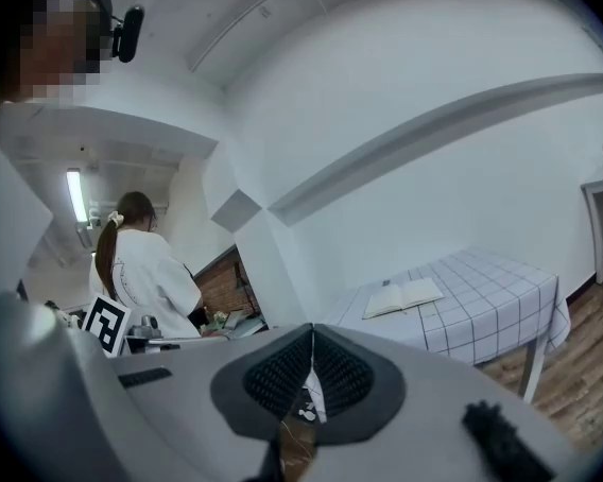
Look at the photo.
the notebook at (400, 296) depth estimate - 0.524 metres.
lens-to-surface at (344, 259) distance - 0.995 metres.
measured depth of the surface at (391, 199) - 0.816 metres.
